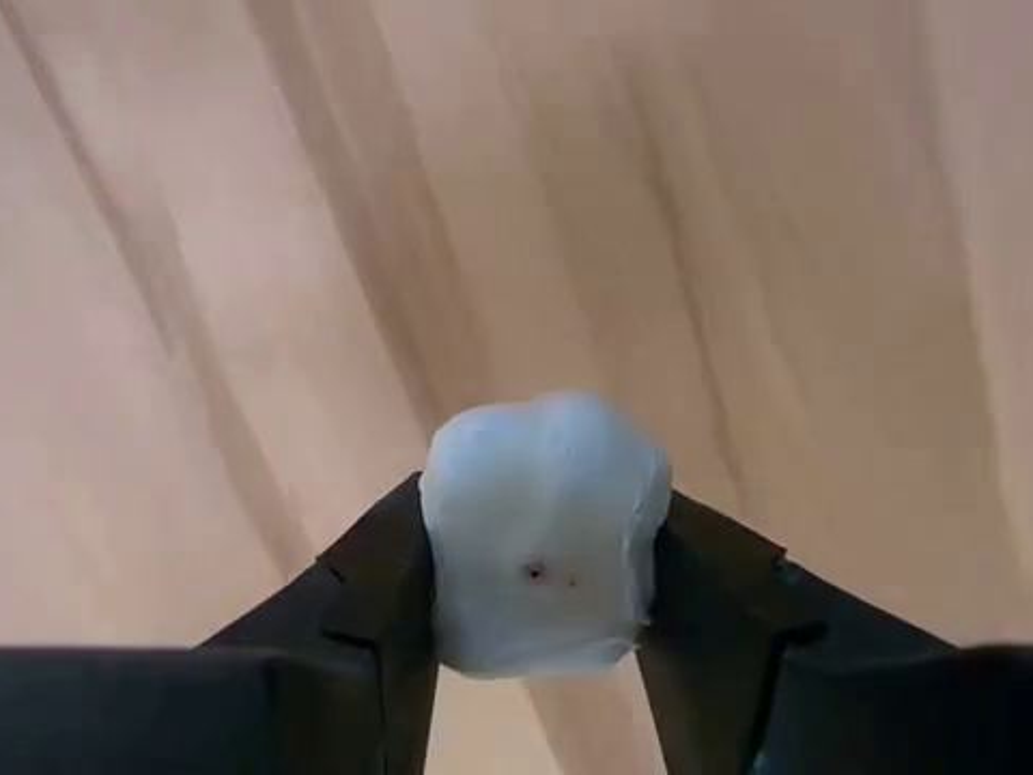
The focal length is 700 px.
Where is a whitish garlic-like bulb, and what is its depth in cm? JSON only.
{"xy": [549, 474], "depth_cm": 8.2}
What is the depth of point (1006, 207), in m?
0.166
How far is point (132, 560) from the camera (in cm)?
17.0
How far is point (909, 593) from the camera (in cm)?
18.8
